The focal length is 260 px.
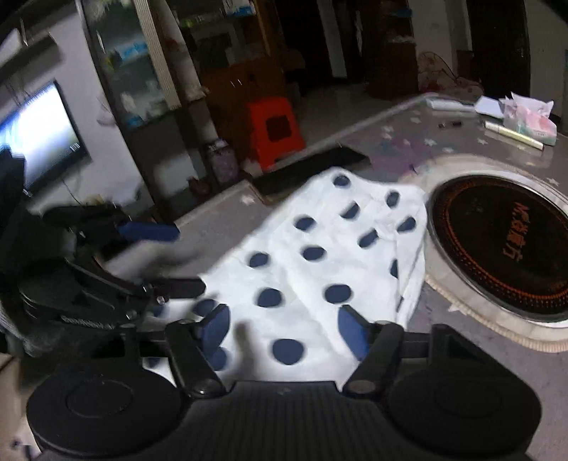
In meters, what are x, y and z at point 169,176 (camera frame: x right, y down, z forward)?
(-0.818, -0.497, 1.720)

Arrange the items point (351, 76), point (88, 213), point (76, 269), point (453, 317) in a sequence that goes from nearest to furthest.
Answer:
point (76, 269), point (453, 317), point (88, 213), point (351, 76)

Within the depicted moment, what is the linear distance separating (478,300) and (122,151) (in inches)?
75.71

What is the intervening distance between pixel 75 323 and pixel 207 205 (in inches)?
10.46

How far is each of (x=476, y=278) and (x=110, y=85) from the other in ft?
5.432

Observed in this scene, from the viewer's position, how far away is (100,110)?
4.077 feet

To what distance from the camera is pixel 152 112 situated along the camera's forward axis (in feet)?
4.080

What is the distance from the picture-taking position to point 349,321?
0.109m

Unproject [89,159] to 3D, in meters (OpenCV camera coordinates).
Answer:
(-1.303, -0.583, 1.355)

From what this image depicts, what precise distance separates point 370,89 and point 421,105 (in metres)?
3.249

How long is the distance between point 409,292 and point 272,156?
1767 millimetres

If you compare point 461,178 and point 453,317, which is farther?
point 461,178

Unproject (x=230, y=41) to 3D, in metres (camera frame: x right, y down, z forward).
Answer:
(-0.436, -1.694, 1.676)

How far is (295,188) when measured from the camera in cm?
32.0

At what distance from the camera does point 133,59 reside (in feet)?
3.294

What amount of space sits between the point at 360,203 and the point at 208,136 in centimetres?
175.8

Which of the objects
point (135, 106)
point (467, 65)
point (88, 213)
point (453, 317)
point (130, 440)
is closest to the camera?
point (130, 440)

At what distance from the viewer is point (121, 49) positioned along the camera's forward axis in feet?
3.086

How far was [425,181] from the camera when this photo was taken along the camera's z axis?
0.969ft

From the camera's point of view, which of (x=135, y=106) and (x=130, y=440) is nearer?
(x=130, y=440)

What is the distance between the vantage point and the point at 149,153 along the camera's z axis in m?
1.554

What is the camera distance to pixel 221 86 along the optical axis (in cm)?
165.7

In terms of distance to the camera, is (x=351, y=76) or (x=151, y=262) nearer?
(x=151, y=262)
